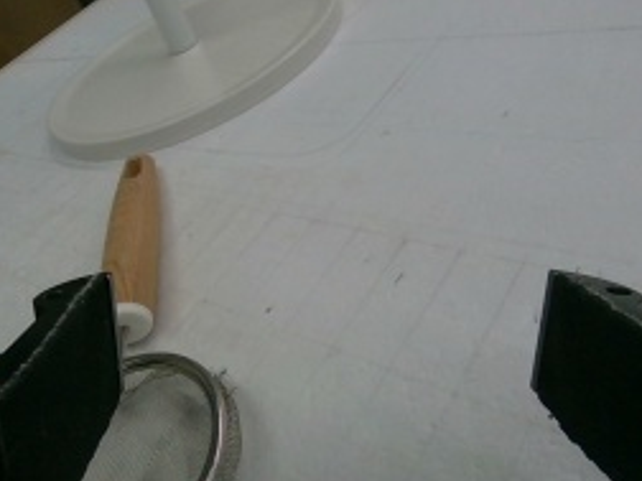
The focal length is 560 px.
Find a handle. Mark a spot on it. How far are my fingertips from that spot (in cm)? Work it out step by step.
Where the fingertips would meet: pixel (313, 314), depth ≈ 11.2 cm
Handle: pixel (133, 240), depth ≈ 21.6 cm
Forward = object depth - fingertip depth = 21.6 - 11.2 = 10.4 cm
Right of the fingertips ≈ -6.2 cm
Down from the fingertips ≈ -2.3 cm
Distance = sqrt(forward^2 + right^2 + down^2) = sqrt(10.4^2 + (-6.2)^2 + (-2.3)^2) = 12.3 cm
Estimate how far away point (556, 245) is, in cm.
16.2
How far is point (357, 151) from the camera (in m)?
0.23
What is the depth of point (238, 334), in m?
0.18
